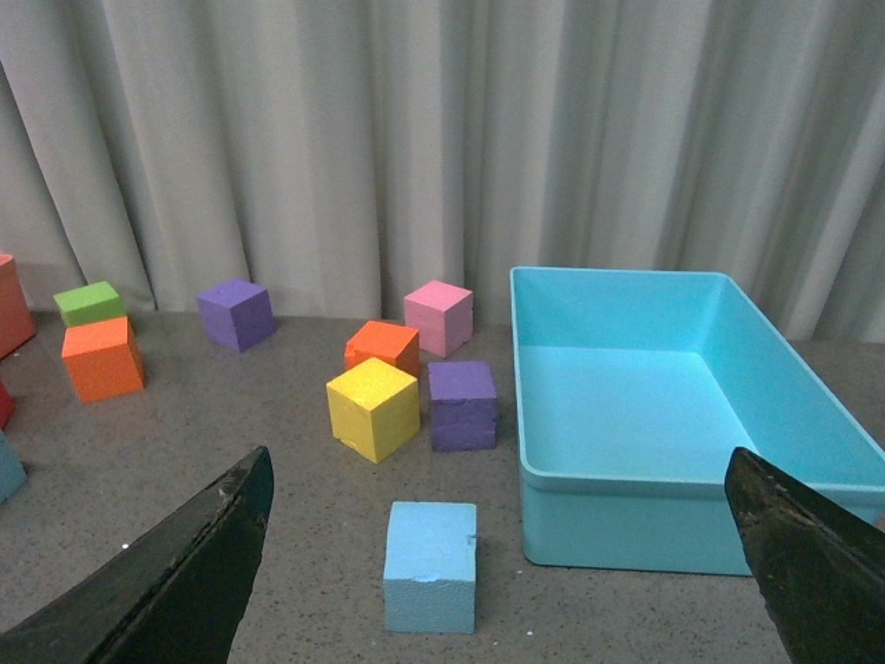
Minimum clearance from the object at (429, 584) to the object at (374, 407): 10cm
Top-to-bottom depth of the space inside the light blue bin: 10cm
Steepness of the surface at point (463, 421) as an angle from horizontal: 90°
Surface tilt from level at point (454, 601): 89°
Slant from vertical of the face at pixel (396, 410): 1°
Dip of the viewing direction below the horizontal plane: 30°
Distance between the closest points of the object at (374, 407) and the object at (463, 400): 1cm
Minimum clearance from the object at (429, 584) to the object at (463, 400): 11cm
